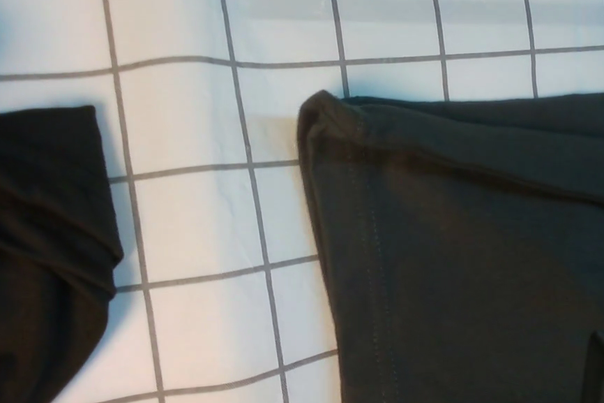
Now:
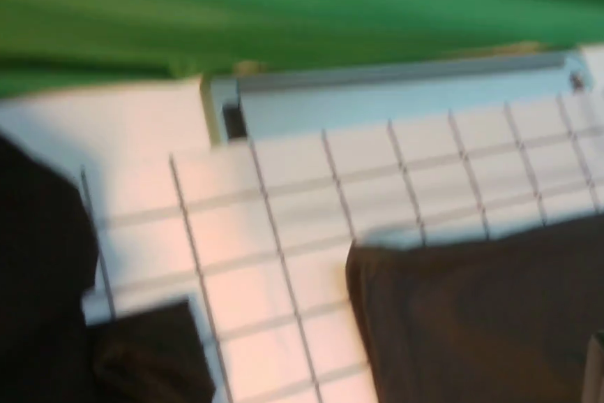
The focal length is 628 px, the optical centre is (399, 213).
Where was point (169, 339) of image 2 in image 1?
[43, 161]
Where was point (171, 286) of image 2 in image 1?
[71, 82]
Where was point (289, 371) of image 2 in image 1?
[238, 240]
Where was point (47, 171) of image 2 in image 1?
out of view
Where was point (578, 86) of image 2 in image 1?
out of view
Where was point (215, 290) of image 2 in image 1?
[135, 103]
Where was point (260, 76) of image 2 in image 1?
out of view
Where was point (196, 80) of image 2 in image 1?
out of view
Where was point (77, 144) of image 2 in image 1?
out of view
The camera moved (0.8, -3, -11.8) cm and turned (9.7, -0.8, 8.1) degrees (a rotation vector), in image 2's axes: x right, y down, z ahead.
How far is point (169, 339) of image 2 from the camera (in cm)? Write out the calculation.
Match in image 1: (43, 161)
Lens distortion: small
Without the rotation = (43, 161) rotated by (-9.7, 0.8, -8.1) degrees = (56, 317)
Parallax in x = 56 - 169 = -113 px
Pixels from centre = 56 - 399 = -343 px
Depth = (focal length · move right - pixels from centre · move ahead) / parallax = (628 · 0.8 - (-343) · (-11.8)) / (-113) = (502.4 - 4047.4) / (-113) = -3545 / (-113) = 31.4 cm
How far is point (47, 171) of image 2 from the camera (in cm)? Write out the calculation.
Match in image 1: out of view, so can't triangulate
Estimated depth ≈ 29.9 cm
